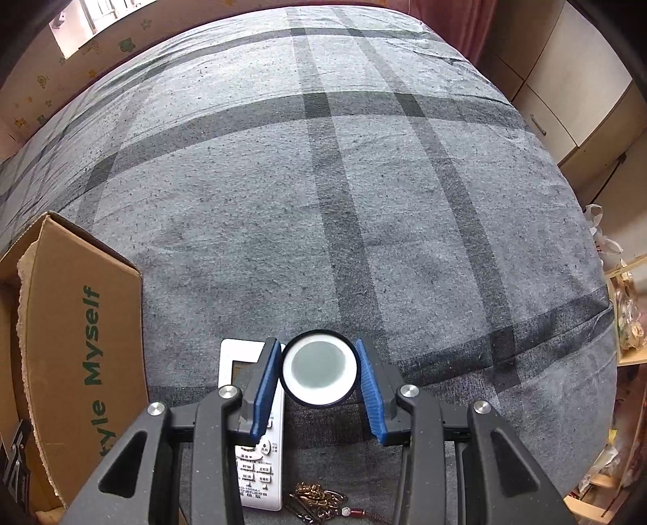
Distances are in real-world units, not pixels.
the point at (350, 267) → the point at (168, 309) length = 6 in.
the point at (407, 330) → the point at (337, 295) length = 2 in.
the point at (421, 310) → the point at (134, 329) length = 9 in.
the point at (337, 295) distance from viewpoint = 7 in.
the point at (421, 310) camera range = 7 in.
the point at (134, 329) z-depth = 6 in.
